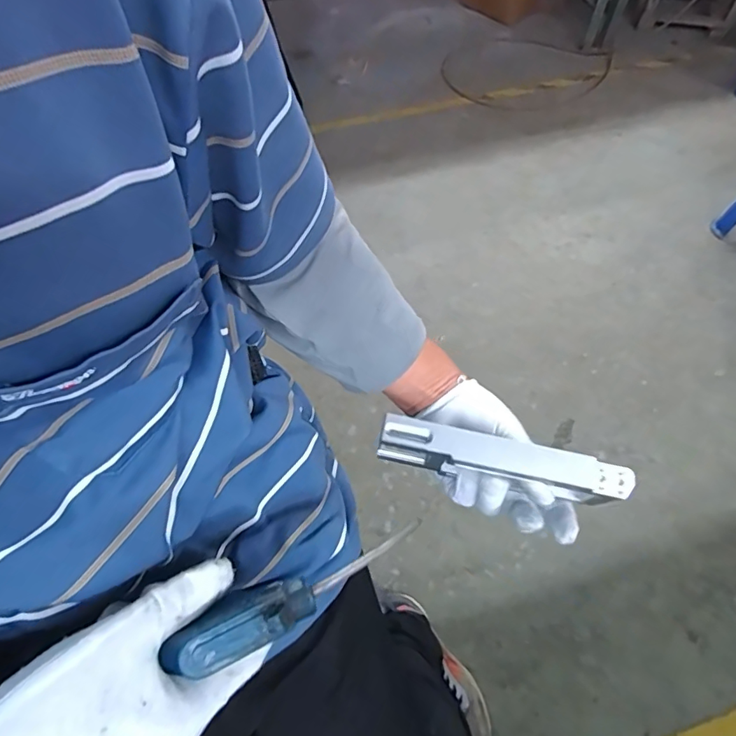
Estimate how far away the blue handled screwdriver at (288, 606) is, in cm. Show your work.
Edge pixels: (161, 667), (421, 520)
Physical size parallel to the image plane ≈ 15.7 cm
Apparent size = √((421 - 161)² + (667 - 520)²) = 299 px
Focal length ≈ 490 px
Depth = focal length × physical size / apparent size = 490 × 15.7 / 299 = 25.7 cm
